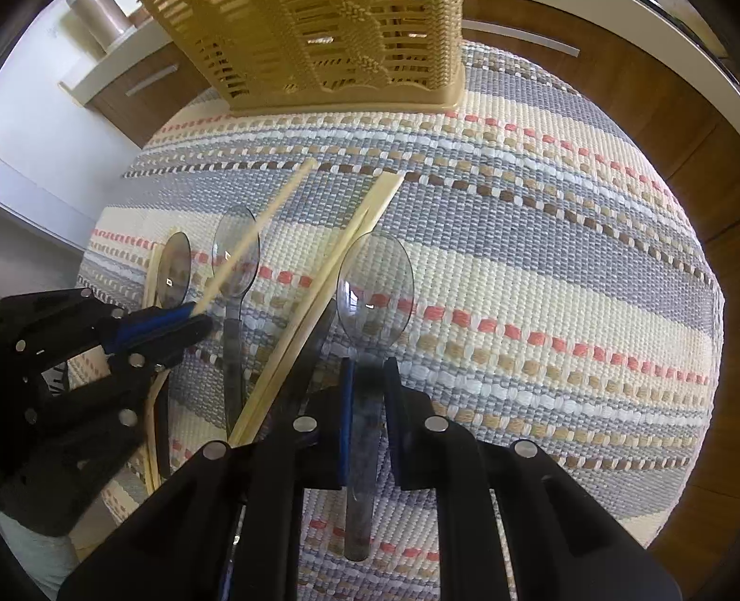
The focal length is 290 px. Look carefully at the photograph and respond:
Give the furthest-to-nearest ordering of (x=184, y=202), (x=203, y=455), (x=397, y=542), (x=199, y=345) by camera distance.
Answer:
(x=184, y=202), (x=199, y=345), (x=397, y=542), (x=203, y=455)

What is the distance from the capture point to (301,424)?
7.9cm

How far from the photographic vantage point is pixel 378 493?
0.119m

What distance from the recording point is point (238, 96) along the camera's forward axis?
0.545ft

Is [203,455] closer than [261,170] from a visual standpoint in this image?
Yes

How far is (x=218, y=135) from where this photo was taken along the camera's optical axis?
188 millimetres

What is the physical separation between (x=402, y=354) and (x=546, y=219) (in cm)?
10.3

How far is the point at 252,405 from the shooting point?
13.5 centimetres

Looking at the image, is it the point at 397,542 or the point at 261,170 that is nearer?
the point at 397,542

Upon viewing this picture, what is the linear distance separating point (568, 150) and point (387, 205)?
4.94 inches

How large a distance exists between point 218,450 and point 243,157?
0.612 feet

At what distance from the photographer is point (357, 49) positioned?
0.115 m

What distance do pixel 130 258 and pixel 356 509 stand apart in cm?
24.9

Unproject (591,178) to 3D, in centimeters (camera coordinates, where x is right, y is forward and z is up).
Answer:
(13.5, 12.7, 7.4)

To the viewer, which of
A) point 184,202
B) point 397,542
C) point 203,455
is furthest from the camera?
point 184,202

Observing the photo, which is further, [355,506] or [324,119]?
[324,119]

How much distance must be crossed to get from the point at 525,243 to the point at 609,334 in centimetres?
6.7

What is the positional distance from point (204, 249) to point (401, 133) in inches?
5.64

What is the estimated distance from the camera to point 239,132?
0.599ft

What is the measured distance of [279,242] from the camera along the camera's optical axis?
0.504ft

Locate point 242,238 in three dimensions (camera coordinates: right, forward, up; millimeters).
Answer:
(-75, 158, 37)

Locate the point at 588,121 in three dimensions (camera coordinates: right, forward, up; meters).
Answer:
(0.155, 0.133, 0.127)

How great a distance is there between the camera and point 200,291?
0.521 feet
